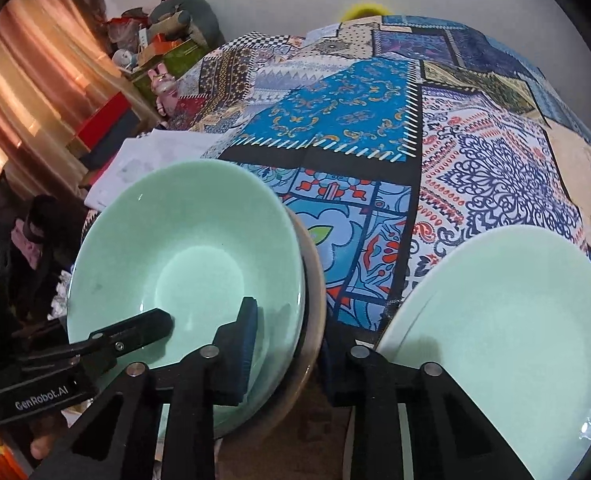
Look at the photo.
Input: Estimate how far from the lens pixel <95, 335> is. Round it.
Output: 9 centimetres
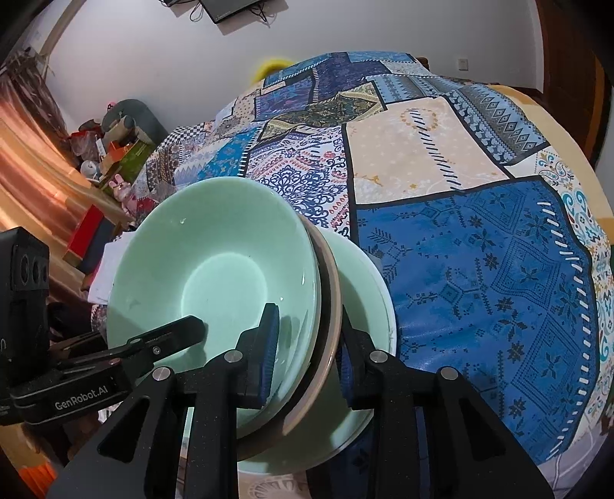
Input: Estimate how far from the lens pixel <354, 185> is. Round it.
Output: 23 centimetres
